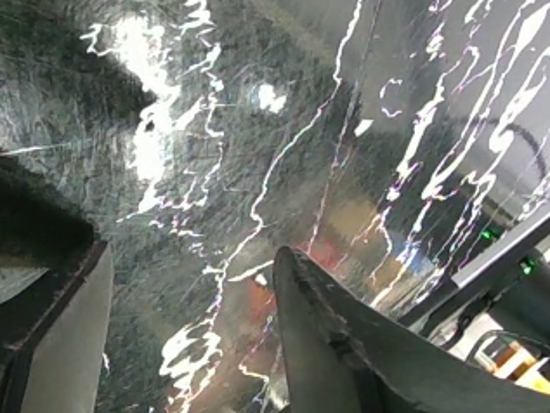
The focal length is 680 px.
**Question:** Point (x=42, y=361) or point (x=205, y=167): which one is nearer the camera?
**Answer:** Point (x=42, y=361).

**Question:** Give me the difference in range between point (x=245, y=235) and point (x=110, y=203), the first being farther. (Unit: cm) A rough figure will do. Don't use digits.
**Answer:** Six centimetres.

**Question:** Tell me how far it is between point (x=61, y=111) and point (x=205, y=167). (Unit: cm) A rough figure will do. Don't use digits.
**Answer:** Five centimetres.

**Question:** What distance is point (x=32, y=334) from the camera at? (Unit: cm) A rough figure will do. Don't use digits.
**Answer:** Nine centimetres.

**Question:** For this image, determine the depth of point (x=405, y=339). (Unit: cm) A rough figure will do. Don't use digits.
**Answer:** Ten centimetres.

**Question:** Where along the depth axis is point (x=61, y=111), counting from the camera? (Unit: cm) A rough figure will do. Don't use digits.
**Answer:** Eleven centimetres.

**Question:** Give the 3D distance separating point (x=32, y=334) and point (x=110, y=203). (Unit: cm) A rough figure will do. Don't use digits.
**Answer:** Five centimetres.

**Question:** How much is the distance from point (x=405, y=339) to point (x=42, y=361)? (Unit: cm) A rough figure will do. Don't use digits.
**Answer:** Five centimetres.

